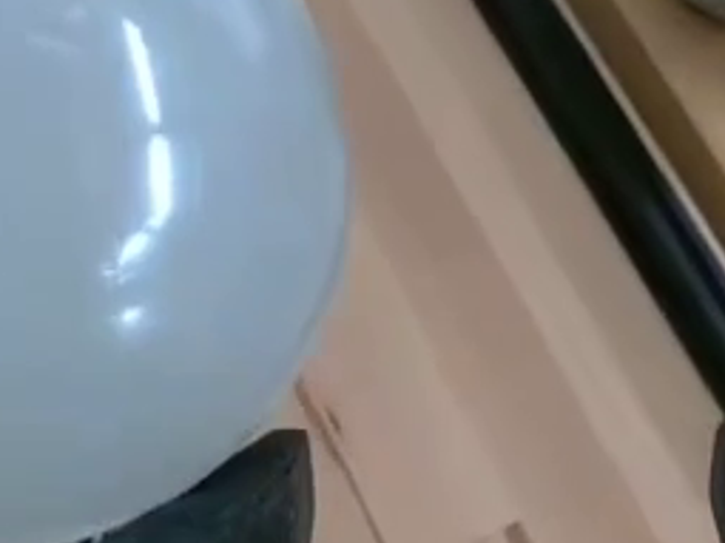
Q: Is pixel (490, 44) out past 0.6 metres from the camera? Answer yes or no.
A: No
Q: Identify the one closer to the camera: pixel (507, 69) or pixel (430, 533).
A: pixel (430, 533)
Q: How long would a straight line from pixel (430, 533) to pixel (507, 69) be? Answer in m. Digits only.
A: 0.191
Q: Estimate the distance that separates pixel (632, 61) and pixel (490, 44). Answer in m. Digits only.
A: 0.079
Q: Tell me the distance between the camera and pixel (564, 518). Answer in m. Digits only.
A: 0.294
Q: Estimate depth: pixel (632, 61). Answer in m. Digits only.
A: 0.416
